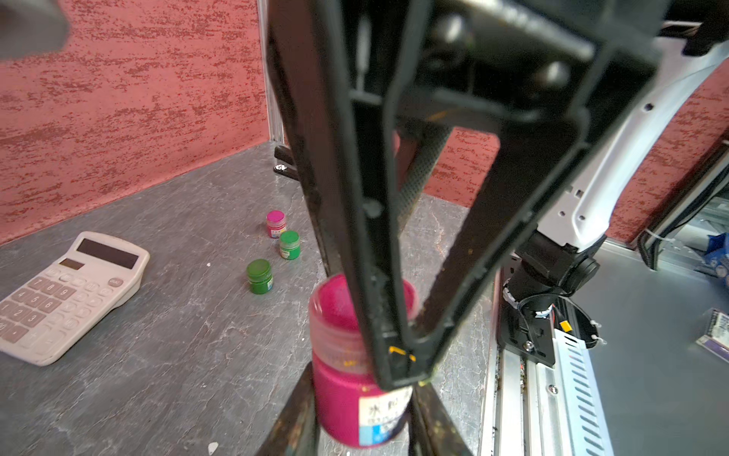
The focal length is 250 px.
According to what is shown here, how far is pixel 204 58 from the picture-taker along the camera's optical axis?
0.599 metres

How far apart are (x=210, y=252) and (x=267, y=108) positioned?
1.813 feet

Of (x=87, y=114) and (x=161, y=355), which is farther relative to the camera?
(x=87, y=114)

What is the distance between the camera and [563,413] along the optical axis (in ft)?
0.988

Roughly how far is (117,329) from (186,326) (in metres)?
0.078

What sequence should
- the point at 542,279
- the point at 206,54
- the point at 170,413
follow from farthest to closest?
1. the point at 206,54
2. the point at 542,279
3. the point at 170,413

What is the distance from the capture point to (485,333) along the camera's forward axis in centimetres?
37.7

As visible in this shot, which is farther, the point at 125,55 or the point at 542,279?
the point at 125,55

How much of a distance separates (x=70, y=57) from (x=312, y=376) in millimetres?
641

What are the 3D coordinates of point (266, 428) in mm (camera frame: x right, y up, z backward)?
(-96, -192, -258)

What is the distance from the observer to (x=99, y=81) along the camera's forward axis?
454mm

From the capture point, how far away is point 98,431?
242 millimetres

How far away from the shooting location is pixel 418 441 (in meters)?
0.075

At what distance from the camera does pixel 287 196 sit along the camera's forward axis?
589mm

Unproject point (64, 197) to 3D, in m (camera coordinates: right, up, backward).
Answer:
(-0.541, 0.048, -0.464)

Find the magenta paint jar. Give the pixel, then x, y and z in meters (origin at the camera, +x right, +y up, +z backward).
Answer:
(339, 399), at (-0.006, -0.043, -0.068)

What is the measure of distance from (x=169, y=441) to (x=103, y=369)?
4.61 inches

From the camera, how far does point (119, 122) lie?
1.628ft
